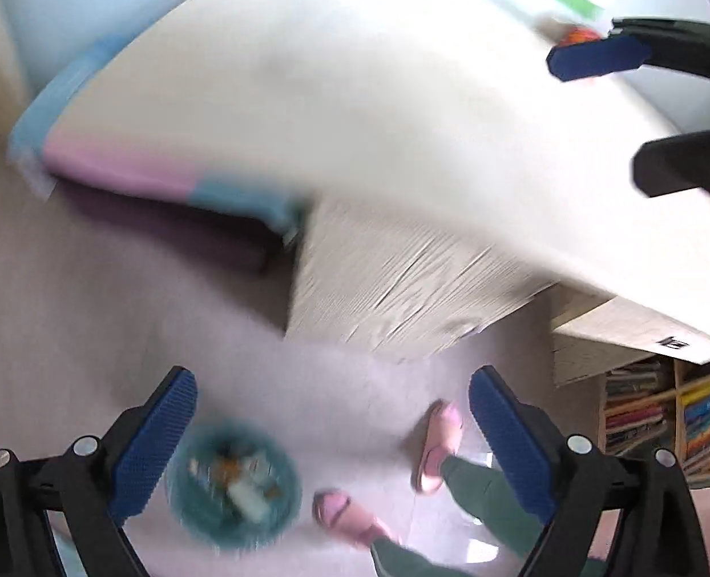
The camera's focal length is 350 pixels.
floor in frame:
yes
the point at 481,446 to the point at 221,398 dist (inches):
28.8
